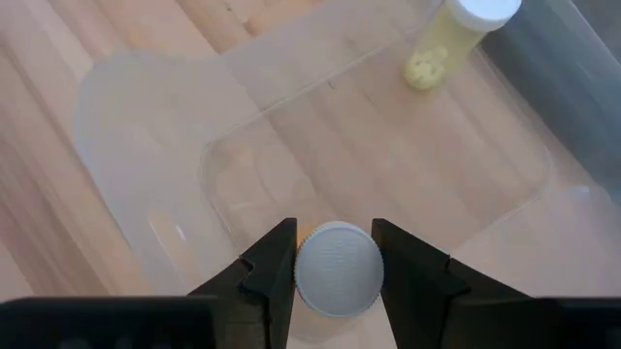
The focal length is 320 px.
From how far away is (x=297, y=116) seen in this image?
174mm

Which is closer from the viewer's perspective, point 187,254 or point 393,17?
point 187,254

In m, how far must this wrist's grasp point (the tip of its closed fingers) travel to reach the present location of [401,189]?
0.07

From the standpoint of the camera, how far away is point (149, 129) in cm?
16.9

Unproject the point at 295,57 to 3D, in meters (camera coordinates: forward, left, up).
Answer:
(0.179, 0.008, 0.068)

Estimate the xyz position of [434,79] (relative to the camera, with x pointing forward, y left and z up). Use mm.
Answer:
(170, -68, 53)

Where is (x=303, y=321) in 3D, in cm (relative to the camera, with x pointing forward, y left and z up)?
(15.6, 0.3, -7.2)

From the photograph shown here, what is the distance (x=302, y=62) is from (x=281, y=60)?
1.2 centimetres

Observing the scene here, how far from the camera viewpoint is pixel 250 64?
0.18m

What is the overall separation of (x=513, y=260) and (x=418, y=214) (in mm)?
57

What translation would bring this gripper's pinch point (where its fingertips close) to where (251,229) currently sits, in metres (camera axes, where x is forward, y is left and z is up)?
(0.055, 0.040, -0.009)

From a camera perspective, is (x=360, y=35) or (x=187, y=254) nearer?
(x=187, y=254)

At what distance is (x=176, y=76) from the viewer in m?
0.17

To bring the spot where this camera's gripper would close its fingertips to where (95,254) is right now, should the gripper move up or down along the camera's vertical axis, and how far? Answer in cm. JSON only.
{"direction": "down", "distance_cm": 2.1}

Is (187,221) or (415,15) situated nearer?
(187,221)

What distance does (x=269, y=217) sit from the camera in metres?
0.17

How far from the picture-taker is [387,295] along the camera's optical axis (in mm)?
91

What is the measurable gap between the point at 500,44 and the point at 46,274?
0.28 meters

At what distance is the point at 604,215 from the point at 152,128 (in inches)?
10.02

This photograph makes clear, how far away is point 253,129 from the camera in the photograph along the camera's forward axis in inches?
6.76

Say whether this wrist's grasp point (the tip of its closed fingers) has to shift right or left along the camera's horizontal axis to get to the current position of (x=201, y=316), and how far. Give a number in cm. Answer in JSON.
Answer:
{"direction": "left", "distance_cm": 2.2}

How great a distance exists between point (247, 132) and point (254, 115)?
1.0 centimetres

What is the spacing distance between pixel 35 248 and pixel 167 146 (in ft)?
0.27

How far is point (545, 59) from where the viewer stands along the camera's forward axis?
0.590 feet

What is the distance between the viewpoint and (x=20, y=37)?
0.17m
